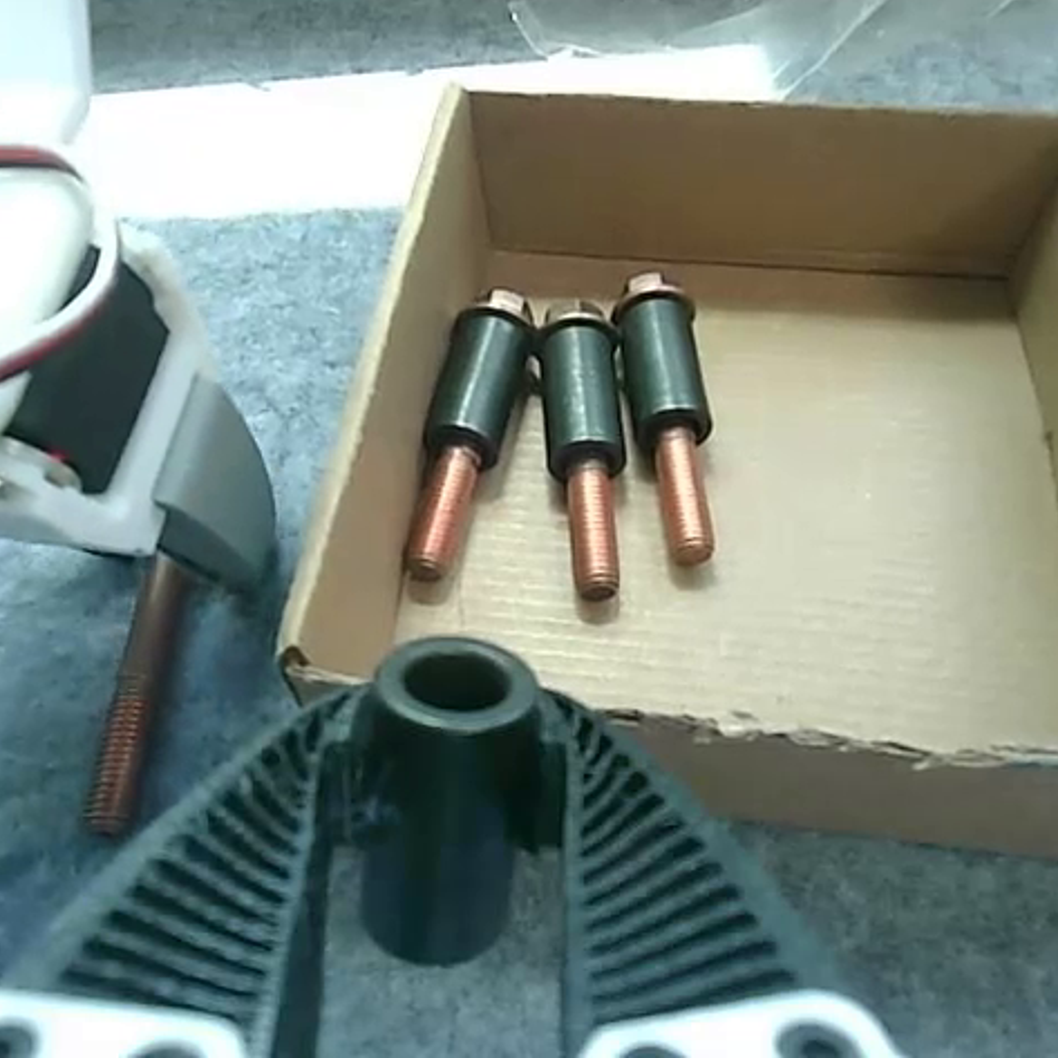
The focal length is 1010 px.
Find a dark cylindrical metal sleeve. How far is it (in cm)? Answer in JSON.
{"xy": [459, 761], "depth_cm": 10.9}
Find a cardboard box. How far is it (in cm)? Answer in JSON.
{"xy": [931, 645], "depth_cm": 20.9}
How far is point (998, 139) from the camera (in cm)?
23.3
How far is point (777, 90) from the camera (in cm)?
31.8
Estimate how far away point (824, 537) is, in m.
0.225
